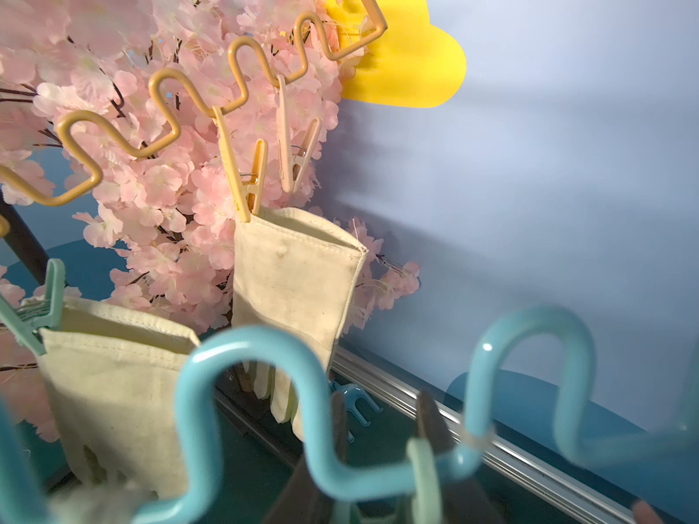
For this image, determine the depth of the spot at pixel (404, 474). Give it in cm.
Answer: 6.9cm
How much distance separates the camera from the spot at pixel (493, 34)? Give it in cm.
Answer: 22.5cm
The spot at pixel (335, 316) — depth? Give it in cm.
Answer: 26.0cm
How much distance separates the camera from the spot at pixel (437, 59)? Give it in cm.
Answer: 26.0cm
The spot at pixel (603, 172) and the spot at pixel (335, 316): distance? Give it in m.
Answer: 0.256m
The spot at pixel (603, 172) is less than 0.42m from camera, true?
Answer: yes
